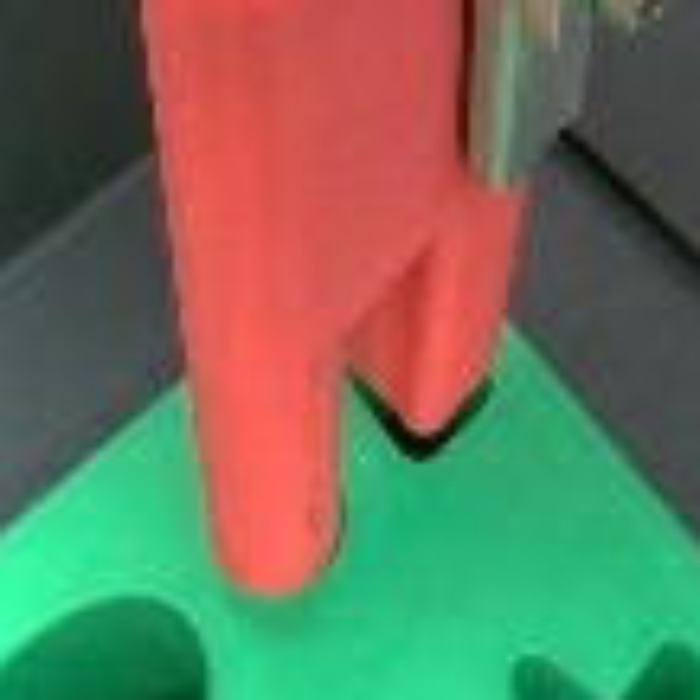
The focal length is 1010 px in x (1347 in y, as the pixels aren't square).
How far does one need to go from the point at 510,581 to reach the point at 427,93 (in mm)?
104

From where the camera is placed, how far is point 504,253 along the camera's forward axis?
0.173 meters

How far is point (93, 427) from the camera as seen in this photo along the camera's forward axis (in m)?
0.274

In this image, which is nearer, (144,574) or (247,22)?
(247,22)

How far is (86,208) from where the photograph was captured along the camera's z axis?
305mm

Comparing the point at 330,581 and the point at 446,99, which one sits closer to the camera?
the point at 446,99

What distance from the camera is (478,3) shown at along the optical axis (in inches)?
4.67

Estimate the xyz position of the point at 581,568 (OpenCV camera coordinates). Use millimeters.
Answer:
(48, 34, 209)

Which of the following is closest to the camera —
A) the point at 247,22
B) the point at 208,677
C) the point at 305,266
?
the point at 247,22

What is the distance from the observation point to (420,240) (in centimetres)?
14.4

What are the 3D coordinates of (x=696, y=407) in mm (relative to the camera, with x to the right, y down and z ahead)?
(100, 12, 287)

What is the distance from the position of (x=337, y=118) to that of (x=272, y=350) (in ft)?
0.096

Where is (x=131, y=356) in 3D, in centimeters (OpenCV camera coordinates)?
(-6.1, 0.1, 28.5)

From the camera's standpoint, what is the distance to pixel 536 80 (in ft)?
0.414

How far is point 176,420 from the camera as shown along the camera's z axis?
0.220 m

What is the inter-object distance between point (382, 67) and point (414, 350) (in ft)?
0.213

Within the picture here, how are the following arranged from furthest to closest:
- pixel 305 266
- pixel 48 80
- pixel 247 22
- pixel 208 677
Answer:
1. pixel 48 80
2. pixel 208 677
3. pixel 305 266
4. pixel 247 22

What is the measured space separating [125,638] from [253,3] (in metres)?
0.139

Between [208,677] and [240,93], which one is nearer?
[240,93]

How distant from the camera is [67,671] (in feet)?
0.694

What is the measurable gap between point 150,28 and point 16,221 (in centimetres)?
19.8

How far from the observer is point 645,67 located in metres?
0.308

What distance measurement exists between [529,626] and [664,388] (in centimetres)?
10.8
